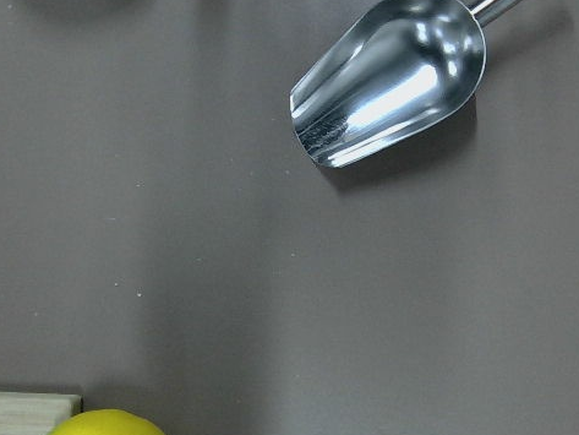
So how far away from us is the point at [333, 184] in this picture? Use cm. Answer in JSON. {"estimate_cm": 42.2}
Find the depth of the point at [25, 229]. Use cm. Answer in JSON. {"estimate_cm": 44.5}
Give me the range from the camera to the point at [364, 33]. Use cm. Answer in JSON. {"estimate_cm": 40.0}
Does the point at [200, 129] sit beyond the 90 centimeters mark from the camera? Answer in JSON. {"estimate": false}
